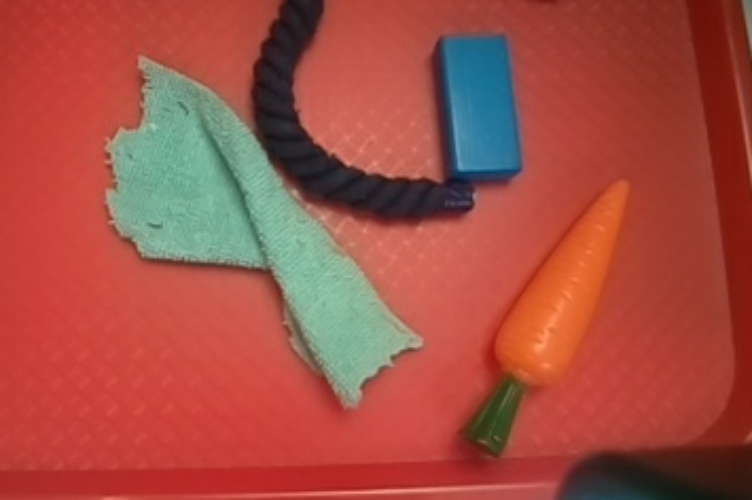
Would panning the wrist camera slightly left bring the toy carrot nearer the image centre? No
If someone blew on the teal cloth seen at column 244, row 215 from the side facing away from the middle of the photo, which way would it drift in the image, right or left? Right
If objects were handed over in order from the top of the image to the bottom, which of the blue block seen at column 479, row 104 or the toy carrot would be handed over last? The toy carrot
